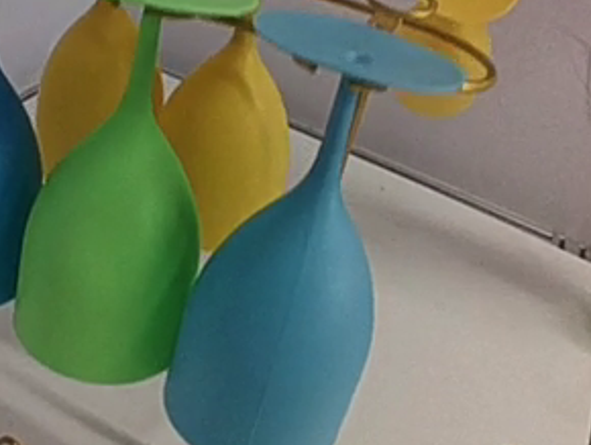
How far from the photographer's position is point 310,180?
0.810 ft

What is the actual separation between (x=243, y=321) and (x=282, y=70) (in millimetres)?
665

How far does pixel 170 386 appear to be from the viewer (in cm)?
28.7

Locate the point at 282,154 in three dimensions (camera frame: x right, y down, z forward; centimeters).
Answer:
(-0.7, -3.8, 38.7)

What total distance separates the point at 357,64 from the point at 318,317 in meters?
0.093

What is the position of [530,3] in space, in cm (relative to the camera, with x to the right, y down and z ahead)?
(27.0, -23.7, 72.6)

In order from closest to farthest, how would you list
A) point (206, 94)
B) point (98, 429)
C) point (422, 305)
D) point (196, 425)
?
1. point (196, 425)
2. point (206, 94)
3. point (98, 429)
4. point (422, 305)

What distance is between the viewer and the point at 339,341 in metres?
0.263

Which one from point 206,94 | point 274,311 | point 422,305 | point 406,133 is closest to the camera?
point 274,311

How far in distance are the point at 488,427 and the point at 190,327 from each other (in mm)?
383

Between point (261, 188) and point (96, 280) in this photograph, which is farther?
point (261, 188)

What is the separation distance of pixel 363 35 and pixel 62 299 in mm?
157

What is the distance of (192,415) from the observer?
0.275m

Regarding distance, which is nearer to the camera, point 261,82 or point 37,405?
point 261,82

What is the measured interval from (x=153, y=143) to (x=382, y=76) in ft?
0.318

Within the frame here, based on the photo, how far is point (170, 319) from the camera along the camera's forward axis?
290 mm

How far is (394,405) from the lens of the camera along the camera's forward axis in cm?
56.1

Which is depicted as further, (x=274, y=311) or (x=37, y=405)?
(x=37, y=405)

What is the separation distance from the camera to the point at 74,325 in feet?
0.898

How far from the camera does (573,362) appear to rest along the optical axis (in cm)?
64.7

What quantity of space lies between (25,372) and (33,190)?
24.5 cm

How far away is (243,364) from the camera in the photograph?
0.847ft

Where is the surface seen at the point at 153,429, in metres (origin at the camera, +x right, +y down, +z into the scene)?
(-0.100, 0.153, 0.488)
